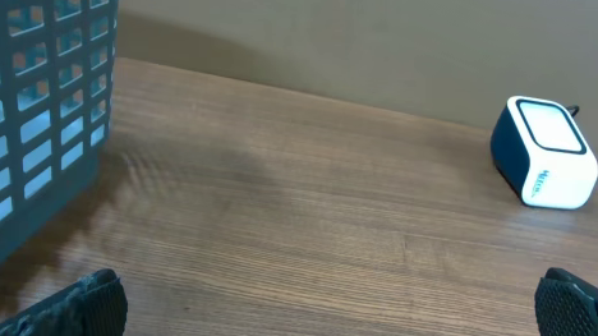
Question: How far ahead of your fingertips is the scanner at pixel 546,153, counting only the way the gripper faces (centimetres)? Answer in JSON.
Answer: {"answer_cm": 33.6}

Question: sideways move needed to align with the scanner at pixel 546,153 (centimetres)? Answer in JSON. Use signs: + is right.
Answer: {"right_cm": 23.5}

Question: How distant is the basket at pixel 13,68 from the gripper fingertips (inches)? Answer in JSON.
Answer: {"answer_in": 9.0}

